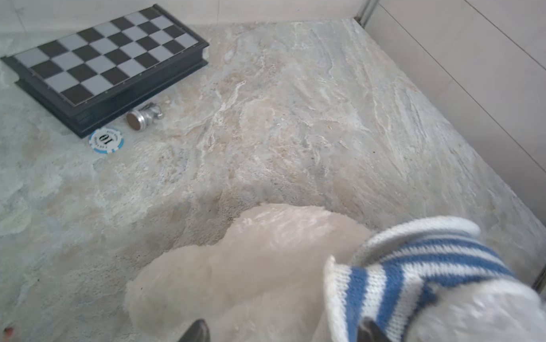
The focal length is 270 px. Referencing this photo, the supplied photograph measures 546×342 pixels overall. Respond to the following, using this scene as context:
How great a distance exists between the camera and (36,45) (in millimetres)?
427

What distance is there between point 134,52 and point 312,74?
342mm

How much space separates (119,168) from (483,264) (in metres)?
0.388

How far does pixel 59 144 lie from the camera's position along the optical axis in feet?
1.162

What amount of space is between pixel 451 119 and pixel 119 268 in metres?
0.790

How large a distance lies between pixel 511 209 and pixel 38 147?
82.4 centimetres

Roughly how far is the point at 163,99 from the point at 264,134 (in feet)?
0.555

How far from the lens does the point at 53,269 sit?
11.15 inches

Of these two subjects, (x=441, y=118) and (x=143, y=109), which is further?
(x=441, y=118)

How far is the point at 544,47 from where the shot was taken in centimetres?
52.3

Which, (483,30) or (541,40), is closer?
(541,40)

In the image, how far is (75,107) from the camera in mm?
346

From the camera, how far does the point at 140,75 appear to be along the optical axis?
401 mm

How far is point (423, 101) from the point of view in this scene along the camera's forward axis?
0.660m

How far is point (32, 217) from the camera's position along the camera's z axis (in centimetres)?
30.3

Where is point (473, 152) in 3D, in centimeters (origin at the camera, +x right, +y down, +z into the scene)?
(47.3, -4.0, 61.2)

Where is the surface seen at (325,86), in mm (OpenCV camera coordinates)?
(114, -169, 577)

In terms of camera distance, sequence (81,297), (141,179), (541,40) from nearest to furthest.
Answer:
1. (81,297)
2. (141,179)
3. (541,40)

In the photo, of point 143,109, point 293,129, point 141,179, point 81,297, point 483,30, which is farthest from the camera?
point 483,30

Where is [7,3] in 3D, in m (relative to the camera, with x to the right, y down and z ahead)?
(-0.396, -0.234, 0.421)

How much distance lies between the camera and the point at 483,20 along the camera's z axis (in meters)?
0.591

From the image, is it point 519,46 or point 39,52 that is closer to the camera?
point 39,52

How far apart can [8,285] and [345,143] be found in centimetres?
48.5
